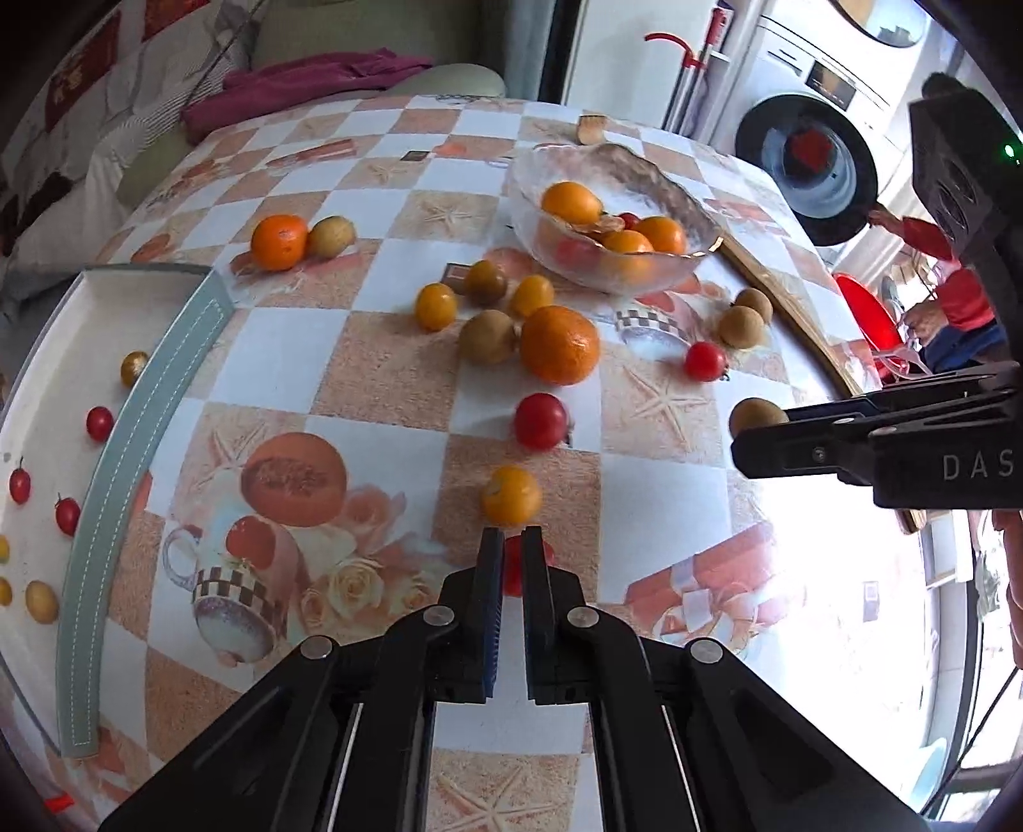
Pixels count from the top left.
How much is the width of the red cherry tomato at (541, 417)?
Maybe 22 mm.
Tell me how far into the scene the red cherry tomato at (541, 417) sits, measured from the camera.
Its depth is about 152 mm.
